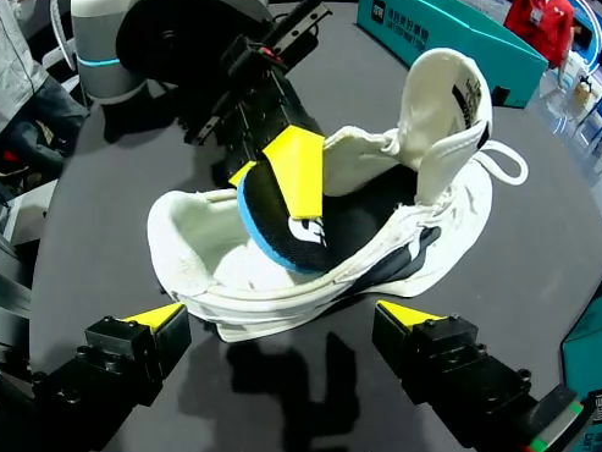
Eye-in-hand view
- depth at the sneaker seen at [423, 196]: 12 centimetres
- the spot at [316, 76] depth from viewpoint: 36 centimetres
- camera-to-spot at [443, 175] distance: 10 centimetres
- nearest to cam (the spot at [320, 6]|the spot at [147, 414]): The spot at [320, 6]
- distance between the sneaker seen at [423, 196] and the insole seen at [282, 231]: 7 centimetres
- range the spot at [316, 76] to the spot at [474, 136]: 35 centimetres
